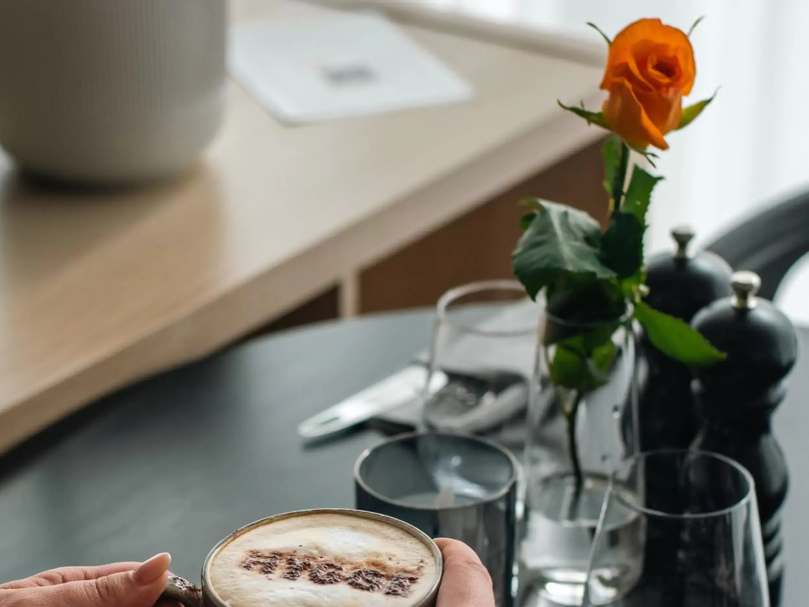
Distance, the white paper card on counter at (337,67) to the black pepper grinder at (749,398) (cm)? Just the number.
80.4
Distance, the ceramic cappuccino cup at (316,599) to the clear tumbler glass at (677,583) (cm)? Just the number.
18.2
From end to end, how long is the black pepper grinder at (749,398) (cm)? Just the number.
15.1
